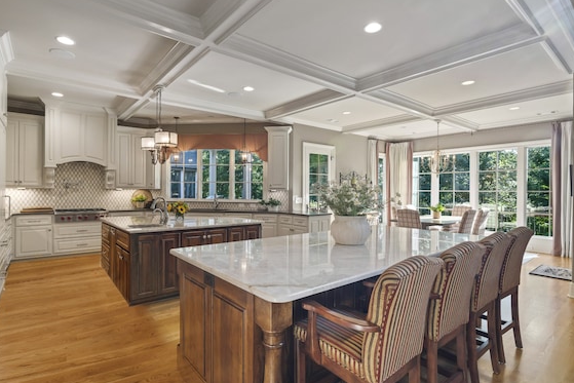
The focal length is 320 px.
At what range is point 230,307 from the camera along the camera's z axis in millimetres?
1650

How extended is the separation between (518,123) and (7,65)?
8753mm

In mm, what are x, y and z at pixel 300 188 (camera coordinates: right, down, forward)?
(272, -68, 6765)

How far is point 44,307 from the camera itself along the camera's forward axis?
10.8 feet

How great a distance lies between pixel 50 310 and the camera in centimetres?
322

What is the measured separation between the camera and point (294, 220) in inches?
241

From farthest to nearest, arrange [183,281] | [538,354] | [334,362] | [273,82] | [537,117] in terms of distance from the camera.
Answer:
1. [537,117]
2. [273,82]
3. [538,354]
4. [183,281]
5. [334,362]

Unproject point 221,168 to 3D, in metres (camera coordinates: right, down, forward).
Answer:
(-1.49, -0.51, 7.05)

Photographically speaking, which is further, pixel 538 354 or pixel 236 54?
pixel 236 54

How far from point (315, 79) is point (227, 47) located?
1.30 meters

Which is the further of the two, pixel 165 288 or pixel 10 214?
pixel 10 214

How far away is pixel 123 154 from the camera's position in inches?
246

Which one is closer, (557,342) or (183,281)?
(183,281)

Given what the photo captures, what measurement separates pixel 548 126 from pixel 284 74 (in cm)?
586

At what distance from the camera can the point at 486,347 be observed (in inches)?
91.3

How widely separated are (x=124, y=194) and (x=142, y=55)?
3.88 meters

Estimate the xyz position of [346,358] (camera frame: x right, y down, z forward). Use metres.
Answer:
(0.26, 0.73, 1.40)

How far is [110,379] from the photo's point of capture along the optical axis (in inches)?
82.9

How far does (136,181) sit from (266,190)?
2.71m

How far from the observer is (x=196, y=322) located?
1973 mm

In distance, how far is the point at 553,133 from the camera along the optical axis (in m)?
6.44

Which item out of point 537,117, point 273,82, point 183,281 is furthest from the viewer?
point 537,117

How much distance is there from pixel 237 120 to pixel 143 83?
2.53 metres
